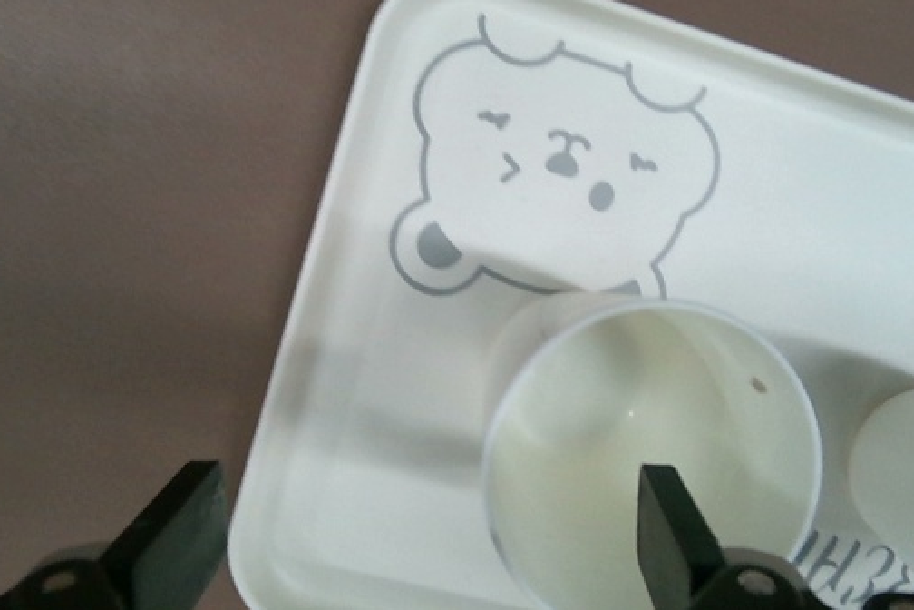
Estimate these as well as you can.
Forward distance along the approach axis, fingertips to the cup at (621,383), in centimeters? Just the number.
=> 7.0
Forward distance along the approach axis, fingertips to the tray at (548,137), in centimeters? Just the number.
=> 7.0
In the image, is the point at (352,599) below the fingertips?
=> Yes.
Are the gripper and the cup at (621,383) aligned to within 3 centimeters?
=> No.
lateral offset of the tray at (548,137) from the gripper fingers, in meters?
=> 0.034 right
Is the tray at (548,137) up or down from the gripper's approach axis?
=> up
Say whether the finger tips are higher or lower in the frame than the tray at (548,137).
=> Lower.
